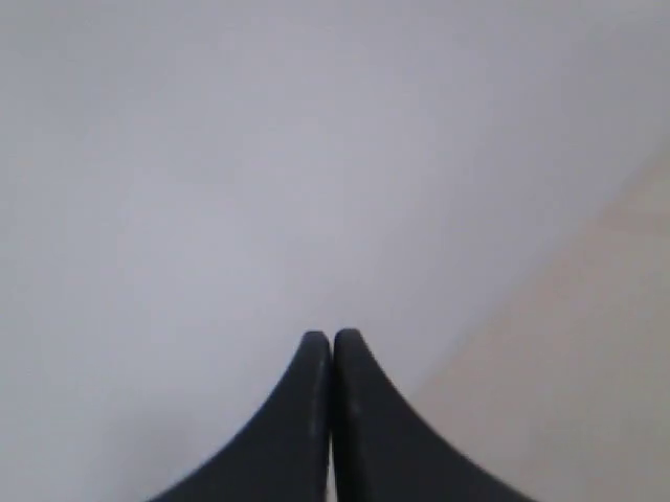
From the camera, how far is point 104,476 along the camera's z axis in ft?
2.128

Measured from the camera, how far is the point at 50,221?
1.990ft

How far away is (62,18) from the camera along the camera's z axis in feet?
1.886

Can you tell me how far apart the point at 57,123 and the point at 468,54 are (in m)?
0.496

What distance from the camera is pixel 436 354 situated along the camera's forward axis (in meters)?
0.697

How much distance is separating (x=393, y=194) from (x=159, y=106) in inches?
11.87

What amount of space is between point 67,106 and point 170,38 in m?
0.139

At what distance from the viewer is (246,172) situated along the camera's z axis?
2.073ft

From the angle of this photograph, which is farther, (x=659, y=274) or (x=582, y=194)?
(x=582, y=194)

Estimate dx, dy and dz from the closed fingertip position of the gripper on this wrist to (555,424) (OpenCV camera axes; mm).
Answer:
(201, 145, 351)

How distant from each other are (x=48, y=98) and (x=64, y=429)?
396 millimetres

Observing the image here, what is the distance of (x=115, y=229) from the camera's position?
2.031 feet

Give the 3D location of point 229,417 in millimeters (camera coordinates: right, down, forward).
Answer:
(-133, 243, 665)

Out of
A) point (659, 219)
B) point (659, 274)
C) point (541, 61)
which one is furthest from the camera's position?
point (541, 61)

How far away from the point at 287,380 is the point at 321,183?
1.843ft

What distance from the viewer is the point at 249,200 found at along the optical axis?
2.092 feet

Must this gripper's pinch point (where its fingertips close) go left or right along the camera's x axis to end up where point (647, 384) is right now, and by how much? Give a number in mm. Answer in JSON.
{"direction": "right", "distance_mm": 260}

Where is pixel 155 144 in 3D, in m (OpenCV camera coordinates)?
(-0.210, -0.099, 0.610)

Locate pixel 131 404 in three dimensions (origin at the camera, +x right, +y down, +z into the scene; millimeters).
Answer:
(-252, 218, 647)

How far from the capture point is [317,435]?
0.076m

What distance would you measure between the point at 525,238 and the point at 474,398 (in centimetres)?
23.1

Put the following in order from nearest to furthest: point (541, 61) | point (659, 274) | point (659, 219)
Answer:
point (659, 274), point (659, 219), point (541, 61)

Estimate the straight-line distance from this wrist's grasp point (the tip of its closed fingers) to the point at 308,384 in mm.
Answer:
31

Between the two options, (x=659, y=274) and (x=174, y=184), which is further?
(x=174, y=184)

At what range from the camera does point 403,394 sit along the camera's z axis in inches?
27.39

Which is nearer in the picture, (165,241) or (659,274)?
(659,274)

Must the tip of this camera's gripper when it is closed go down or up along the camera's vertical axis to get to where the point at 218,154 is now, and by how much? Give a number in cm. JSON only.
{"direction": "up", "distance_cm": 12.2}
